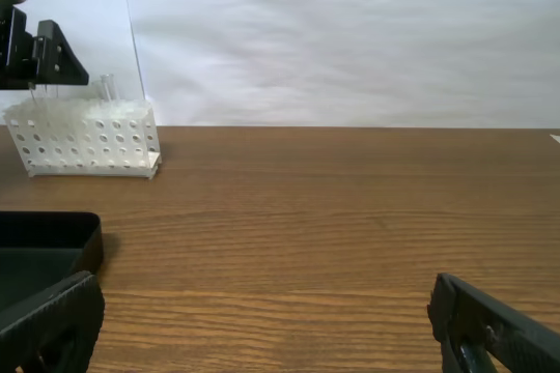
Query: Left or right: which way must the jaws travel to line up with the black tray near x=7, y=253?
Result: left
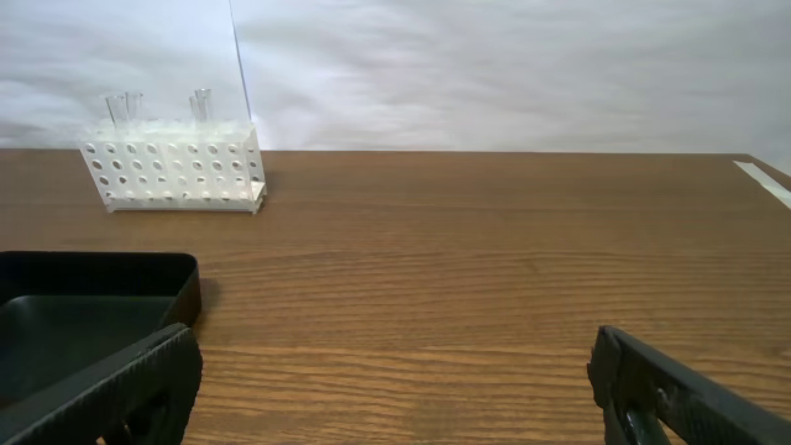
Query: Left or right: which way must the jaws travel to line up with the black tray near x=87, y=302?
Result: left
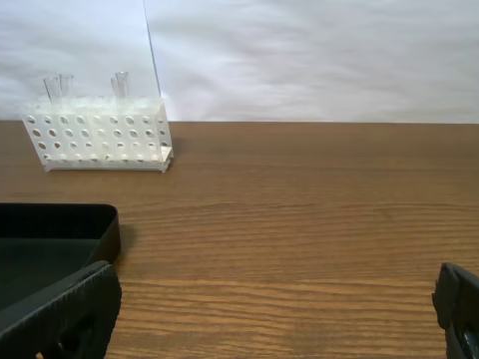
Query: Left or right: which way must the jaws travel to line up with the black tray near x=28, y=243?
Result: left
